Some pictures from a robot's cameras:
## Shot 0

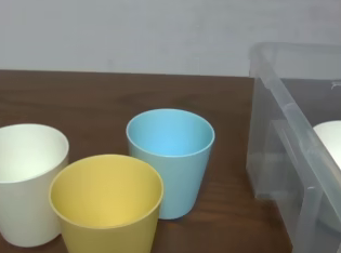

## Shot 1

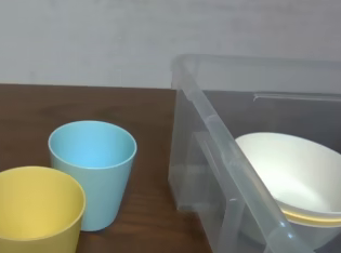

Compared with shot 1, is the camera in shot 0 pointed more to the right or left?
left
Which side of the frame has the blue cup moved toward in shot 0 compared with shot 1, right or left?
right
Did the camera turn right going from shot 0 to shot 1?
yes
